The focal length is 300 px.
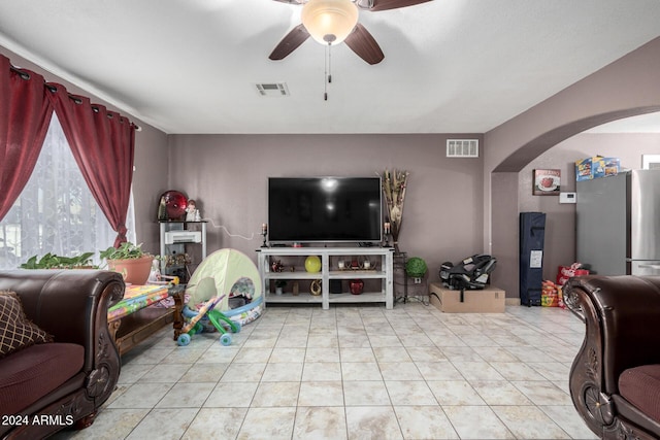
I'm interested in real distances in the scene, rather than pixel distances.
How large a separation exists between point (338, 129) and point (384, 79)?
60.6 inches

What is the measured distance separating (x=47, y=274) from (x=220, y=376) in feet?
4.20

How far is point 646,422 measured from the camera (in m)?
1.21

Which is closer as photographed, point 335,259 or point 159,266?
point 159,266

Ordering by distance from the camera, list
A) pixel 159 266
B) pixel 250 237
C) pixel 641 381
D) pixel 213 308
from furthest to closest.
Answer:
pixel 250 237 → pixel 159 266 → pixel 213 308 → pixel 641 381

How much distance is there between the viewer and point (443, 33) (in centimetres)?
196

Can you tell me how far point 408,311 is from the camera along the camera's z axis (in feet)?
12.6

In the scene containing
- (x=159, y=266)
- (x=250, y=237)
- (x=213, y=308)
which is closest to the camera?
(x=213, y=308)

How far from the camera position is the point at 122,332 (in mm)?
2355

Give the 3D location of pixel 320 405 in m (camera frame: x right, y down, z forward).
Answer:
(-0.06, 1.16, 1.84)

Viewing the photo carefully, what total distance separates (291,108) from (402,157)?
1.86 metres

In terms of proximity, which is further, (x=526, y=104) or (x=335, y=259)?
(x=335, y=259)

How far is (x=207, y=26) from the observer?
1.90 meters

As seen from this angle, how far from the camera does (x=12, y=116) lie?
204 centimetres

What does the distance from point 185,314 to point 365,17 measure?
3049 millimetres

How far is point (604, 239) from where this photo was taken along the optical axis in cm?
362

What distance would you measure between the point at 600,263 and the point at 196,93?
5098 millimetres

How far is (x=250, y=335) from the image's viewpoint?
3.04 m

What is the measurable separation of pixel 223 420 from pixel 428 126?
3.88m

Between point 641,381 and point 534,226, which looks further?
point 534,226

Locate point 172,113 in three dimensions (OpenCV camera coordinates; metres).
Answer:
(-1.87, -1.26, 3.50)

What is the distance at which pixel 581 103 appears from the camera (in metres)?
2.57

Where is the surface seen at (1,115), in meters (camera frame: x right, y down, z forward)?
(-2.17, -0.69, 1.95)
